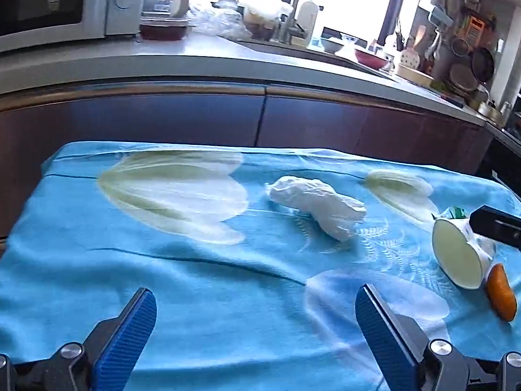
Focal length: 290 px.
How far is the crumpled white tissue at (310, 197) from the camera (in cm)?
29.7
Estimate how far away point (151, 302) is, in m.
0.109
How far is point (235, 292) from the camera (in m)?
0.205
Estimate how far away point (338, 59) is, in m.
1.107
